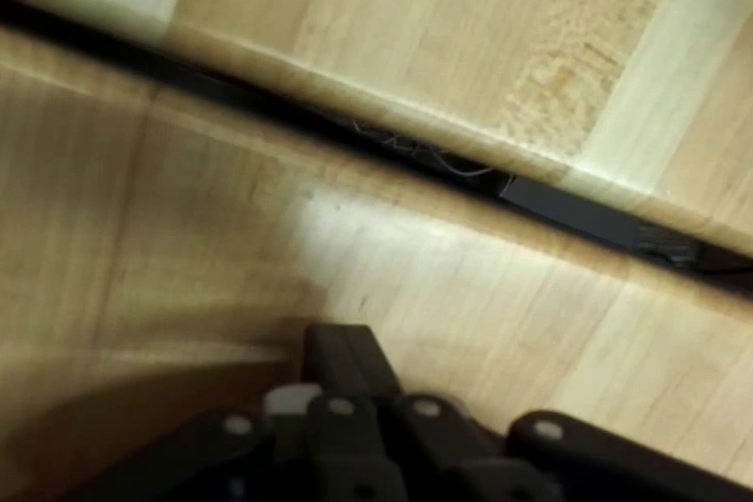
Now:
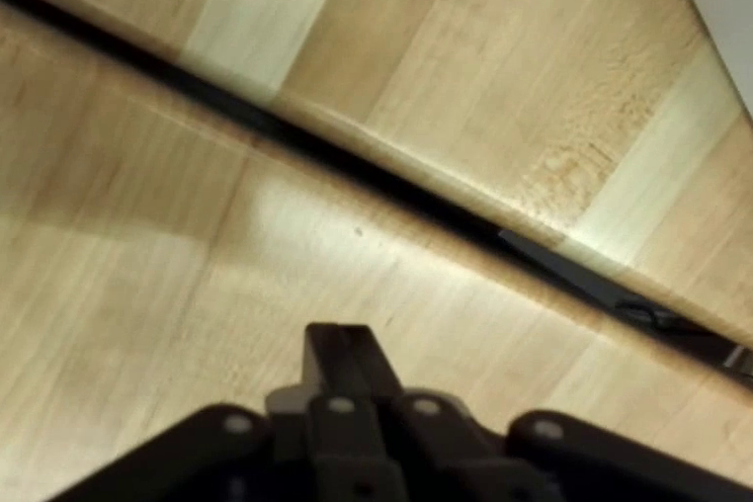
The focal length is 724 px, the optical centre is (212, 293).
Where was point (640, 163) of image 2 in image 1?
[652, 62]
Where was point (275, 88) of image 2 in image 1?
[165, 18]
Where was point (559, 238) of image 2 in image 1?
[562, 171]
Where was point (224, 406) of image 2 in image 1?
on the gripper
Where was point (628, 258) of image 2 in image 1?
[651, 185]
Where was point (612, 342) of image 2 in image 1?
[643, 292]
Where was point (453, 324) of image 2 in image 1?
[444, 295]
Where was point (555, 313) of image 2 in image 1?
[570, 265]
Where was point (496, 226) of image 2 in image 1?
[479, 165]
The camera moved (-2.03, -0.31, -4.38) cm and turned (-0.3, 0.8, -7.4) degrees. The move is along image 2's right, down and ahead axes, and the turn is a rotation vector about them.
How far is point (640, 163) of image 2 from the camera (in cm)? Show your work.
Match in image 1: (652, 62)
Lens distortion: small
With the camera's turn undone = (652, 62) rotated by (0.3, -0.8, 7.4) degrees = (665, 117)
Disparity in y = 117 - 163 = -46 px
Pixels from centre = 117 - 293 = -176 px
Depth = (focal length · move down - pixels from centre · move ahead) / disparity = (724 · (-0.31) - (-176) · (-4.38)) / (-46) = (-224.44 - 770.88) / (-46) = -995.32 / (-46) = 21.6 cm
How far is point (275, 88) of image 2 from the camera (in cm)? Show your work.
Match in image 1: (165, 18)
Lens distortion: small
With the camera's turn undone = (165, 18) rotated by (0.3, -0.8, 7.4) degrees = (191, 9)
Disparity in x = 191 - 275 = -84 px
Pixels from centre = 191 - 212 = -21 px
Depth = (focal length · move right - pixels from centre · move ahead) / disparity = (724 · (-2.03) - (-21) · (-4.38)) / (-84) = (-1469.72 - 91.98) / (-84) = -1561.7 / (-84) = 18.6 cm
